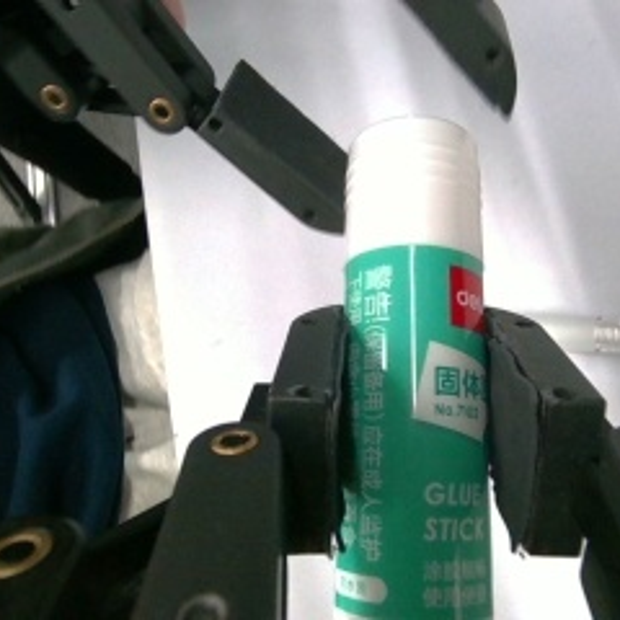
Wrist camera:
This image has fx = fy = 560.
Please work out how wide the white cap at (412, 174) is. Give it in cm.
2.1 cm

how far is it the white cap at (412, 174) to the green glue stick at (412, 572)
Give it in cm.
5.6 cm

